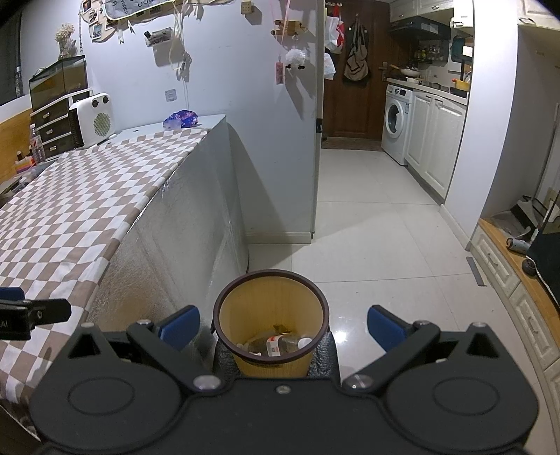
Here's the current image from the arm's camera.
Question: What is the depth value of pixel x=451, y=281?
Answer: Somewhere near 126.2 cm.

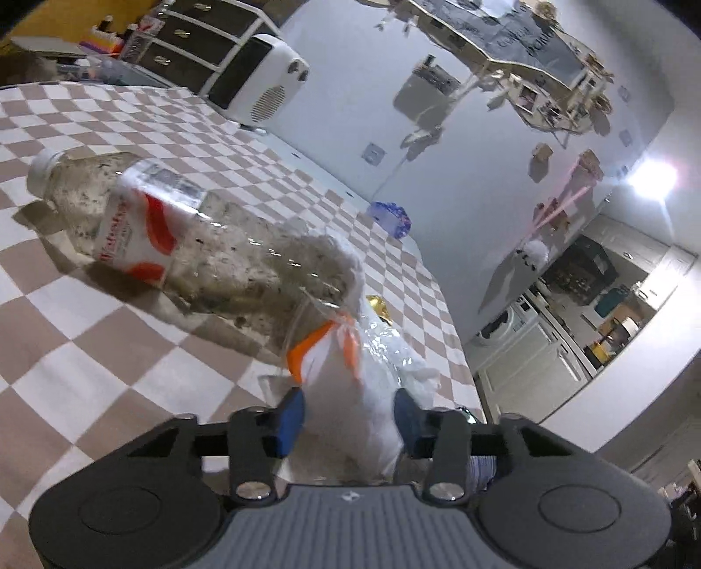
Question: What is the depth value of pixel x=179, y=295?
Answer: Somewhere near 18.3 cm.

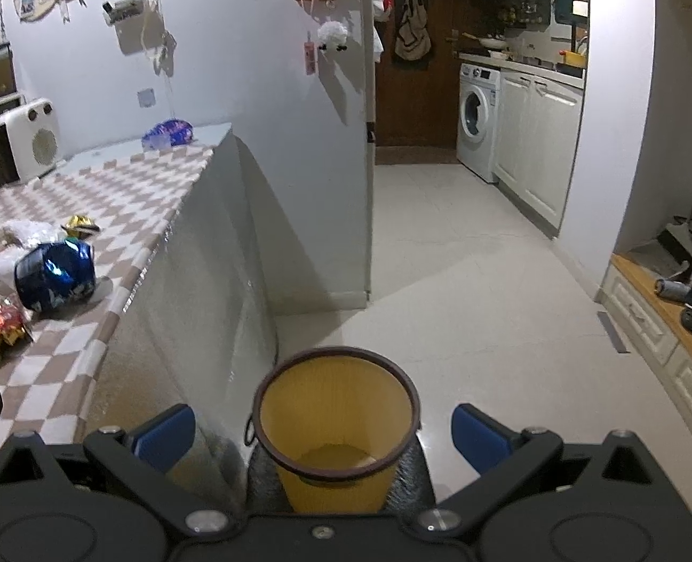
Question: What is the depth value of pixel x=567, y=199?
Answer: Somewhere near 177.4 cm.

